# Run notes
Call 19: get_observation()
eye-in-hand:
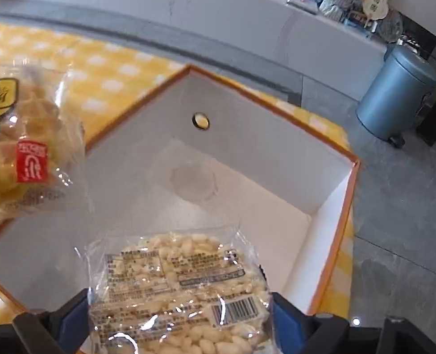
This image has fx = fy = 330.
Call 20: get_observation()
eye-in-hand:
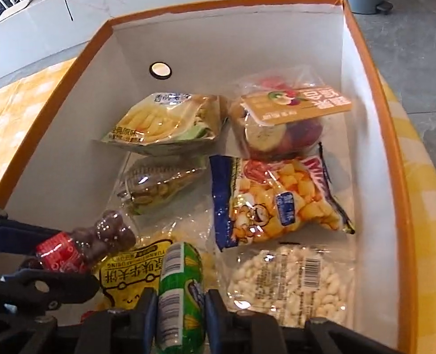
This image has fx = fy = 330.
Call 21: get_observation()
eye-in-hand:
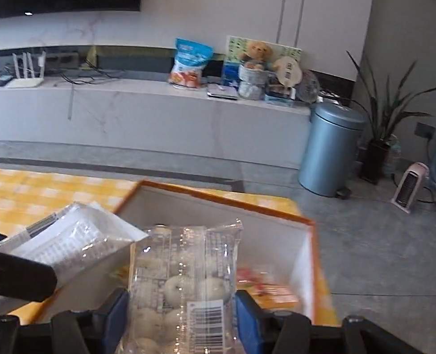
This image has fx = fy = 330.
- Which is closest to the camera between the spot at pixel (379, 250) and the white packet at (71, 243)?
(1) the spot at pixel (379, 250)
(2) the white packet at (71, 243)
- (2) the white packet at (71, 243)
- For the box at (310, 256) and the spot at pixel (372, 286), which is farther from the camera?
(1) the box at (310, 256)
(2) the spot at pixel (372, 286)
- (2) the spot at pixel (372, 286)
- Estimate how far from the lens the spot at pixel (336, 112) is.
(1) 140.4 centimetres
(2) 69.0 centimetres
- (1) 140.4 centimetres
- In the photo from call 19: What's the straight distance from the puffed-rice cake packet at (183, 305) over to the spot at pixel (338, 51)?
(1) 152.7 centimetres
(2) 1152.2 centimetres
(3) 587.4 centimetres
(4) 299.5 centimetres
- (1) 152.7 centimetres
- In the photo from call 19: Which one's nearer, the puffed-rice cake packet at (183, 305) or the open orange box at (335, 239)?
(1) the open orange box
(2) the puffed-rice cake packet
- (2) the puffed-rice cake packet
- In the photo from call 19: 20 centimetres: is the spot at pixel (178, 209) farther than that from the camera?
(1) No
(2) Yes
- (2) Yes
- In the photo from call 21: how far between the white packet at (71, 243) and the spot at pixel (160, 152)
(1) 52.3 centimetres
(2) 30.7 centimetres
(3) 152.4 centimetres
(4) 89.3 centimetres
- (3) 152.4 centimetres
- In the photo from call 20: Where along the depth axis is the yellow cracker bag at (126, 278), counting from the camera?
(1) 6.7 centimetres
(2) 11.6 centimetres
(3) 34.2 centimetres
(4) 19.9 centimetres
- (4) 19.9 centimetres
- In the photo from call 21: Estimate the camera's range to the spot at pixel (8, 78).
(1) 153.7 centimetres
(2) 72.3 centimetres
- (1) 153.7 centimetres
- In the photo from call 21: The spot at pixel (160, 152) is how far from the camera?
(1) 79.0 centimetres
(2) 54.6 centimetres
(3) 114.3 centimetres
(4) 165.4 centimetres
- (4) 165.4 centimetres
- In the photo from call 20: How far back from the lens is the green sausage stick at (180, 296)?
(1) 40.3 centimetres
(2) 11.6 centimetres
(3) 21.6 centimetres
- (2) 11.6 centimetres
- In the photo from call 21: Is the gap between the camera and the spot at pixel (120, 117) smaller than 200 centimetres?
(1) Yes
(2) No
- (1) Yes
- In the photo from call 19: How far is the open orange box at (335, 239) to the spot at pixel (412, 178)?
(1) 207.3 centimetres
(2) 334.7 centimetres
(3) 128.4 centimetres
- (3) 128.4 centimetres
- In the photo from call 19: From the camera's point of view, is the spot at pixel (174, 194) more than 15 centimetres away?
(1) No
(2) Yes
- (2) Yes
